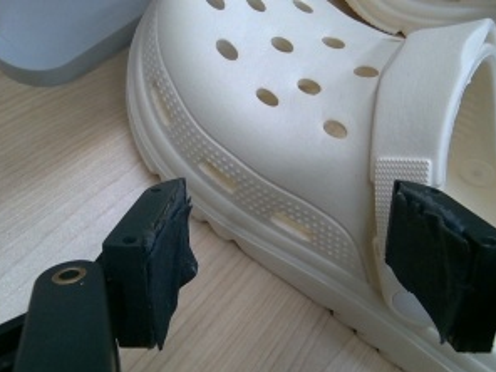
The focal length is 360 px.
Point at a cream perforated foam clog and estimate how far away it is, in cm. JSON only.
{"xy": [295, 109], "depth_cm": 12.0}
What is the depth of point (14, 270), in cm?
14.4
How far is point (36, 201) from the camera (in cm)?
15.5
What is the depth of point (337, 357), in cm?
17.1
